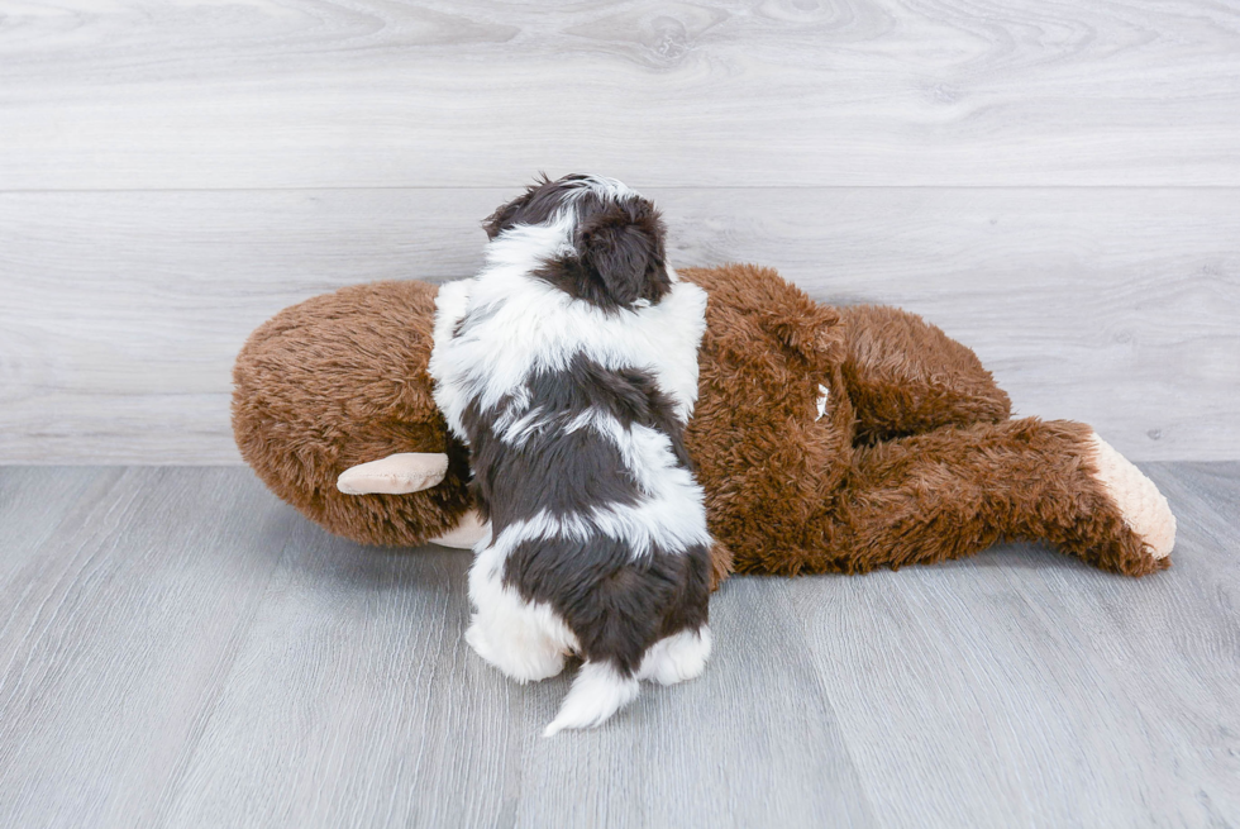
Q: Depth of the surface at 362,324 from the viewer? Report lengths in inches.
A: It's 33.0 in away.
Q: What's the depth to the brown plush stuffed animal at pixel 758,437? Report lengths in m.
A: The camera is 0.827 m from the brown plush stuffed animal at pixel 758,437.
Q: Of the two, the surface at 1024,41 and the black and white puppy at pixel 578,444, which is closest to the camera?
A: Should be the black and white puppy at pixel 578,444.
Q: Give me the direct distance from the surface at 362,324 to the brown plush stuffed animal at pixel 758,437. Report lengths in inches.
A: I get 11.0 in.
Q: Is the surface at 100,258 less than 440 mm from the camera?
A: no
